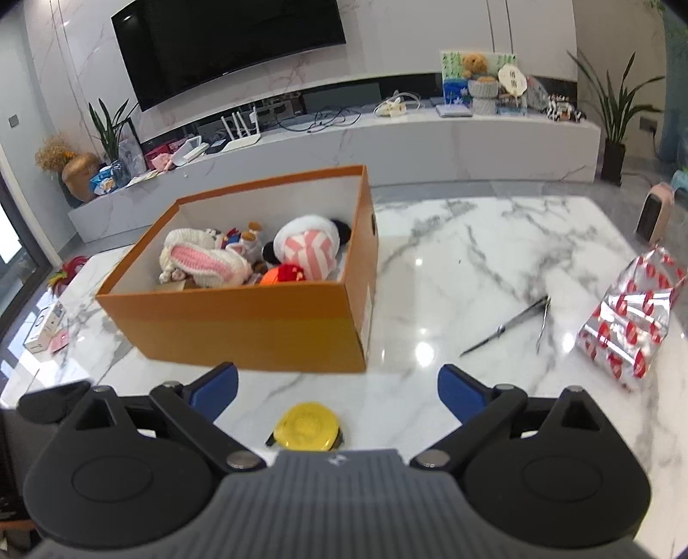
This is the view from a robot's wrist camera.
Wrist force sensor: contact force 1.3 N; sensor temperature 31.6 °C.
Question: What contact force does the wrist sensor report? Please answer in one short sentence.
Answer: The wrist sensor reports a contact force of 1.3 N.

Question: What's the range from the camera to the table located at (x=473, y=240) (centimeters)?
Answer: 41.0 centimetres

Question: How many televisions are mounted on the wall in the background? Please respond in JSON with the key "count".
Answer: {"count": 1}

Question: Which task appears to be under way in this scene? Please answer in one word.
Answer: Tidying

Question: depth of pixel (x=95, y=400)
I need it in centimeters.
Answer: 6.6 centimetres

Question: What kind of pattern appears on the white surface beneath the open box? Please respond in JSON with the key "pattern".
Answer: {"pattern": "grey marble veining"}

